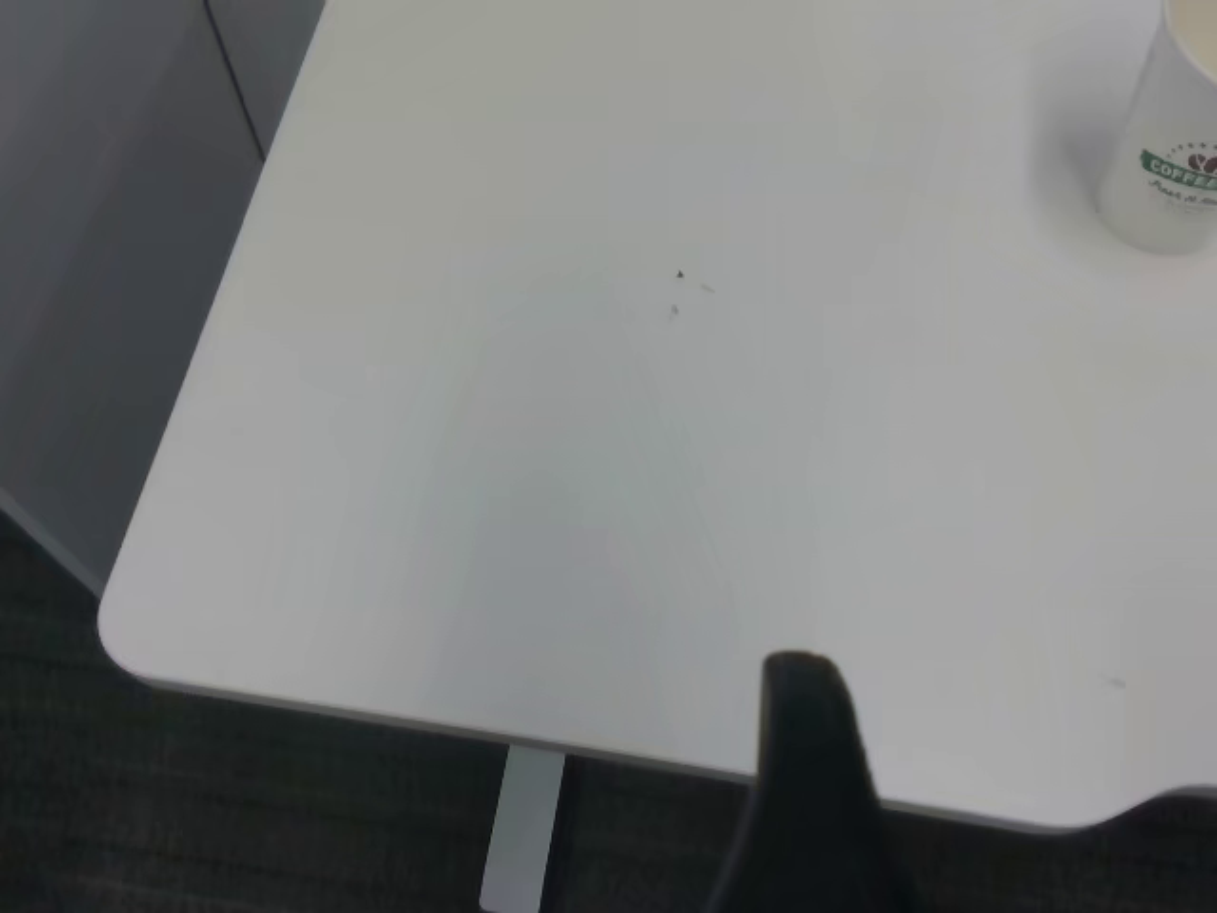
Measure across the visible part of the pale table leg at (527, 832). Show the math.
Real size ≈ 5.8 cm
Opposite edges: (494, 827), (550, 837)
Size in the image = √((550 − 494)² + (837 − 827)²) = 57 px
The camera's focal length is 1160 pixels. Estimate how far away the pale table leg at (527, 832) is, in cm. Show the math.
Distance = focal length × real size ÷ size in the image = 1160 × 5.8 ÷ 57 = 118.0 cm
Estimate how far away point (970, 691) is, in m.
0.477
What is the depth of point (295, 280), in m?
0.567
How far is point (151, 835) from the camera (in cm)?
120.6
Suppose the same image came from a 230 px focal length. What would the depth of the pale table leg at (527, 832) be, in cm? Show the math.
Distance = focal length × real size ÷ size in the image = 230 × 5.8 ÷ 57 = 23.4 cm
